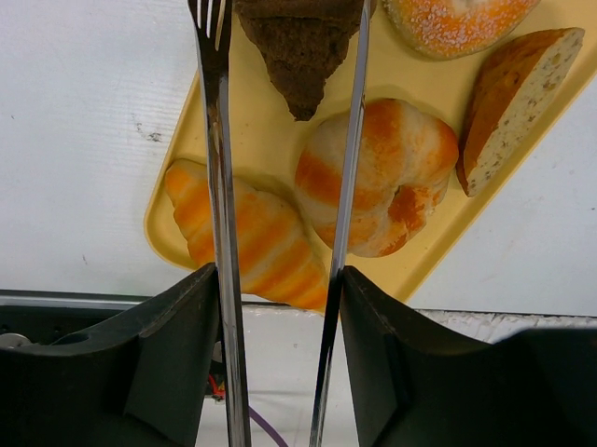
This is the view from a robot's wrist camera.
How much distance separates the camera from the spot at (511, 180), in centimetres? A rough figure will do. About 27 centimetres
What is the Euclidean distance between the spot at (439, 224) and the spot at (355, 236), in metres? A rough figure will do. About 0.09 metres
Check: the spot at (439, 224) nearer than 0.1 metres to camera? No
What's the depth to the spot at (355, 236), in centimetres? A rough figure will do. About 24 centimetres
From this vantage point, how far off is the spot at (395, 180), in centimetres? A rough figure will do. About 22 centimetres
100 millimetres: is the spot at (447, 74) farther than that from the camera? Yes
